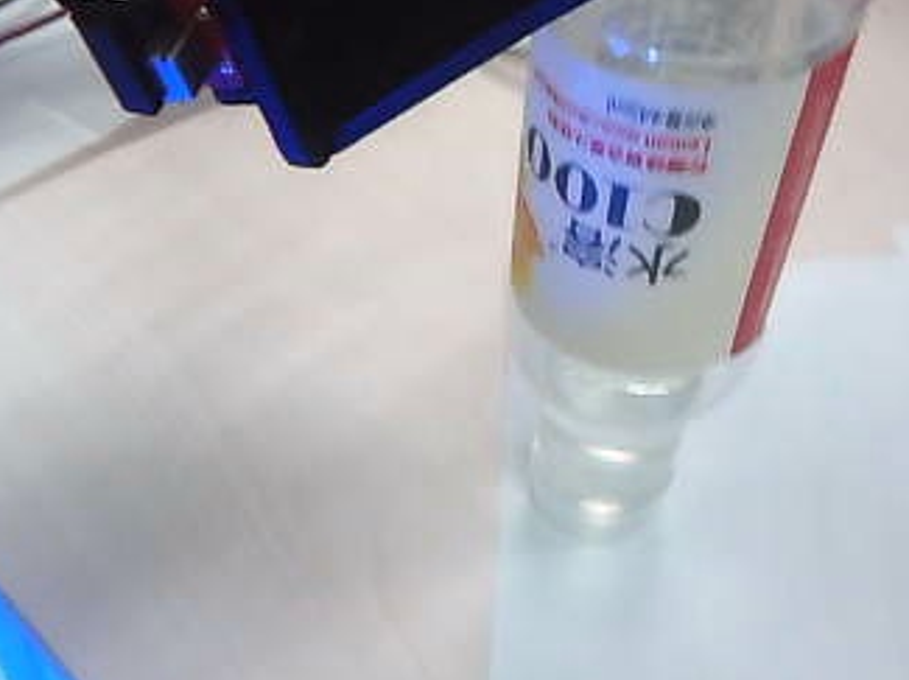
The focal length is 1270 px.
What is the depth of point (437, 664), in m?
0.359
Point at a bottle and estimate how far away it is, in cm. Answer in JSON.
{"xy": [683, 90], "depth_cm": 24.0}
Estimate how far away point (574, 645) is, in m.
0.361
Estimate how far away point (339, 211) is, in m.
0.472
